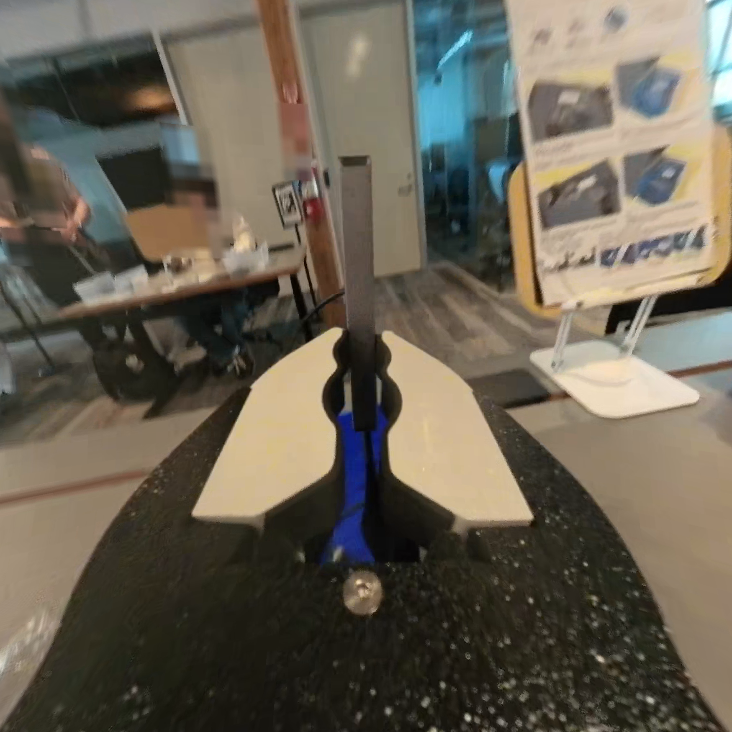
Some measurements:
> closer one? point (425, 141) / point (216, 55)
Point (216, 55).
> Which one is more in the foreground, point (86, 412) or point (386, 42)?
Point (86, 412).
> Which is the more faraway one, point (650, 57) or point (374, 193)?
Point (374, 193).
